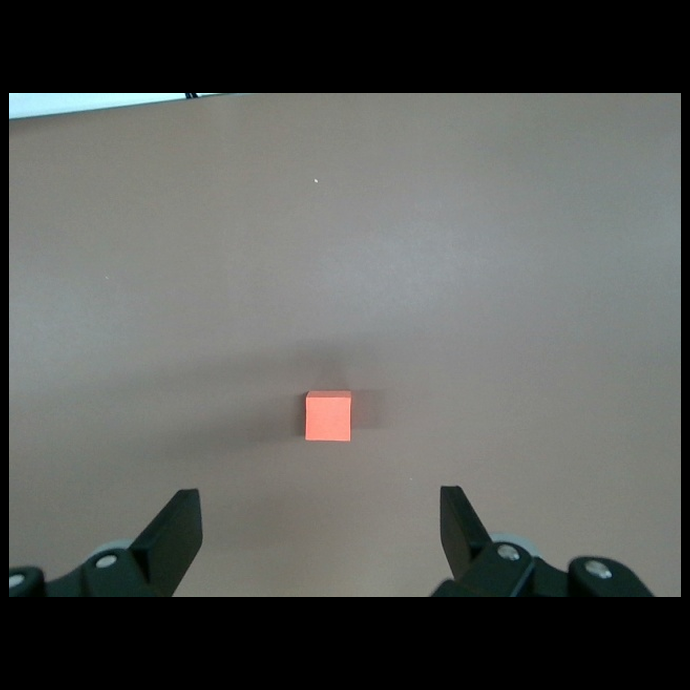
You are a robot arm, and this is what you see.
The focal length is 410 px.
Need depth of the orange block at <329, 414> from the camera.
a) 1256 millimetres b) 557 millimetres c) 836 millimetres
b
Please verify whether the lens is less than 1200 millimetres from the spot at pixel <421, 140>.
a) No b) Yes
b
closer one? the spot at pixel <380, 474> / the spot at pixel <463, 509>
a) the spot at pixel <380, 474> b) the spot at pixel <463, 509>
b
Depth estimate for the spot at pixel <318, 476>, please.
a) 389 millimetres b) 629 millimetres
b
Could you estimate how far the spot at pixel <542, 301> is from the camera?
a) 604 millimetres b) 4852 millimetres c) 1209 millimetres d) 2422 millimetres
a
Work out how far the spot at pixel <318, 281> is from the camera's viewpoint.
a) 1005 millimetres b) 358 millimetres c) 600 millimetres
c
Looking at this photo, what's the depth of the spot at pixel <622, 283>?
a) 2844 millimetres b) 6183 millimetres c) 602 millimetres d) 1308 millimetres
c
